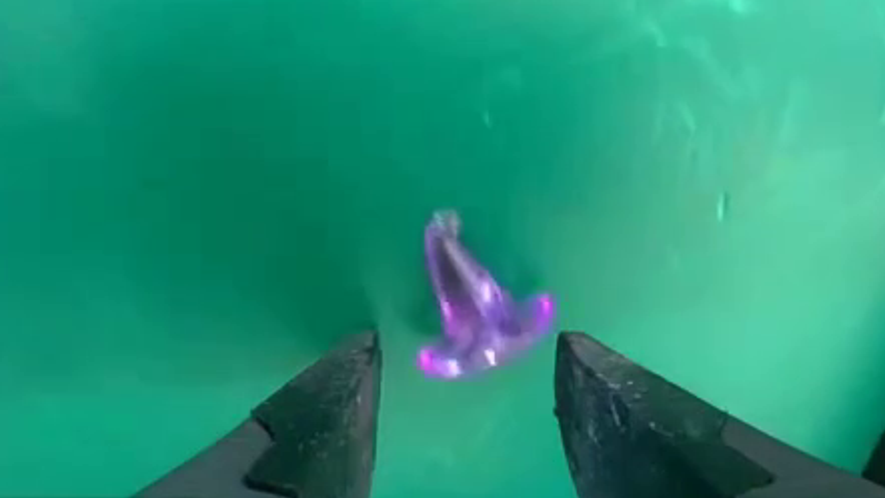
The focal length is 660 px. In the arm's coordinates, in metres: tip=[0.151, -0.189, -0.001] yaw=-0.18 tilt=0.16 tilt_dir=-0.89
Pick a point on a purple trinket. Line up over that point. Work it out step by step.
Purple trinket: pixel (475, 303)
Spot straight below the gripper: (478, 350)
Gap right in the image ≈ -0.001 m
Gap up in the image ≈ 0.010 m
Image right, in the arm's axes = (cos(yaw), sin(yaw)) = (cos(-0.18), sin(-0.18)) = (0.984, -0.179)
Image up, in the arm's axes = (-sin(yaw), cos(yaw)) = (0.179, 0.984)
Move = gap right × image right + gap up × image up = -0.001 × (0.984, -0.179) + 0.010 × (0.179, 0.984) = (0.001, 0.010) m
Goal = tip + move = (0.151, -0.189) + (0.001, 0.010) = (0.152, -0.179) m
Distance to move = √(0.001² + 0.010²) = 0.010 m
Lined up before moving (within 0.02 m)? 0.010 < 0.02, so yes
